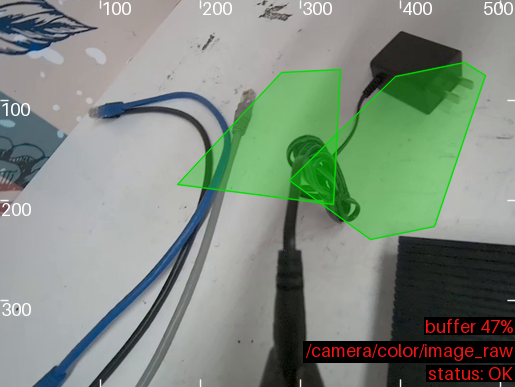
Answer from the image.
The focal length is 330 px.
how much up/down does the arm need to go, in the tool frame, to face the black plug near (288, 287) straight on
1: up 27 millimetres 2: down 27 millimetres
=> 1: up 27 millimetres
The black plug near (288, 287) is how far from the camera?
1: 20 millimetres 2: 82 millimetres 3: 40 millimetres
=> 2: 82 millimetres
